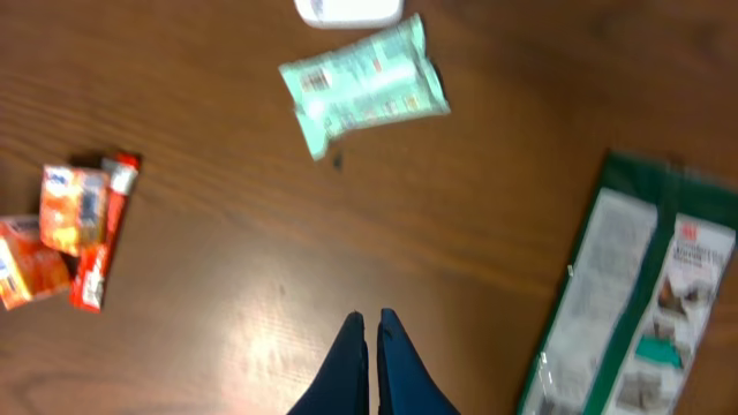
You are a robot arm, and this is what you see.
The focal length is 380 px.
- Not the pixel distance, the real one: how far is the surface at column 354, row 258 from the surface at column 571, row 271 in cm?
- 20.2 cm
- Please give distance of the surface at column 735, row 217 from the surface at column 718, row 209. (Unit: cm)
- 1.6 cm
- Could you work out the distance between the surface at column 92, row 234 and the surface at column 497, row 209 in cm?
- 37.5 cm
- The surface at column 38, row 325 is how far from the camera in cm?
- 37.2 cm
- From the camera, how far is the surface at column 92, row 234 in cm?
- 34.0 cm
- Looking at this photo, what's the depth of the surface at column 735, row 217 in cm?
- 33.9 cm
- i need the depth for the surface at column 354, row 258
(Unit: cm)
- 35.8 cm
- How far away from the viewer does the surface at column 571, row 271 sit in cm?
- 34.5 cm
